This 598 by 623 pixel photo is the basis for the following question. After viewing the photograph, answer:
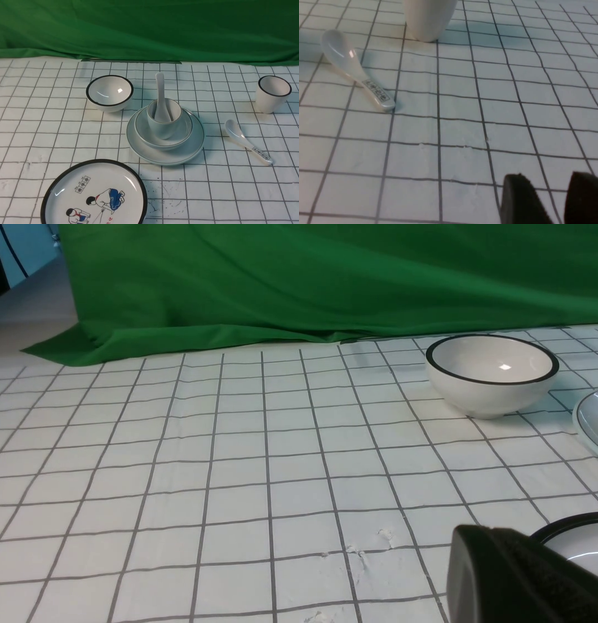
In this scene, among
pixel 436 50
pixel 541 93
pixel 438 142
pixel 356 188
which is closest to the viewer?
pixel 356 188

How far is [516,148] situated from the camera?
31.6 cm

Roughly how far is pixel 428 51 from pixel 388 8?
0.139 meters

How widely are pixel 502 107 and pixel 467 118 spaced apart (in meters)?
0.049

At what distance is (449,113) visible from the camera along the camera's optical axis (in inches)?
13.41

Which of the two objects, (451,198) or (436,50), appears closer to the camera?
(451,198)

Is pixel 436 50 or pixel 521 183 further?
pixel 436 50

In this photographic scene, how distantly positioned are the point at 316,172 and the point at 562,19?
504 millimetres

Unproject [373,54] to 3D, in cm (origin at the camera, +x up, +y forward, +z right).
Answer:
(7.5, 40.4, -9.9)

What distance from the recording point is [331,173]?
259 millimetres

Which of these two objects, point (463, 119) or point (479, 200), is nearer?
point (479, 200)

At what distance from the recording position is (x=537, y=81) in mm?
415

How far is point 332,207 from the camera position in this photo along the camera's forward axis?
237 millimetres

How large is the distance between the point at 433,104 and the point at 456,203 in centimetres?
12.7

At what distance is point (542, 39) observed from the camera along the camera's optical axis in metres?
0.510

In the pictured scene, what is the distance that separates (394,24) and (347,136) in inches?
9.50

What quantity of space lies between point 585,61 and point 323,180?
0.401 m

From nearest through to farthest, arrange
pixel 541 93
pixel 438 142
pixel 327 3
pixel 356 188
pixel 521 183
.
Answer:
pixel 521 183 → pixel 356 188 → pixel 438 142 → pixel 541 93 → pixel 327 3

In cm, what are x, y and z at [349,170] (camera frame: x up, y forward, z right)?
(-5.1, 26.5, -8.6)

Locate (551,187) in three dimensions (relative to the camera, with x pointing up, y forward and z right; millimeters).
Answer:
(-69, 286, 93)

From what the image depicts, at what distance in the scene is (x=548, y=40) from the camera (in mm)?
508

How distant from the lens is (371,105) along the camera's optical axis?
0.331 m

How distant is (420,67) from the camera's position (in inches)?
15.68
